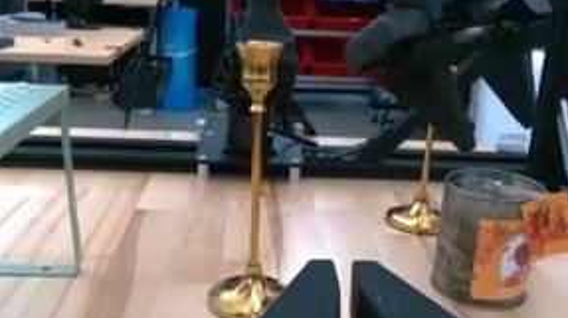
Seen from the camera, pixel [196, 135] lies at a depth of 845 millimeters.
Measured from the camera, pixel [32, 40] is 2215 millimeters away.
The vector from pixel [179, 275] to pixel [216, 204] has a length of 158 millimeters.
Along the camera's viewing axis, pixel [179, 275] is 515 millimeters out.
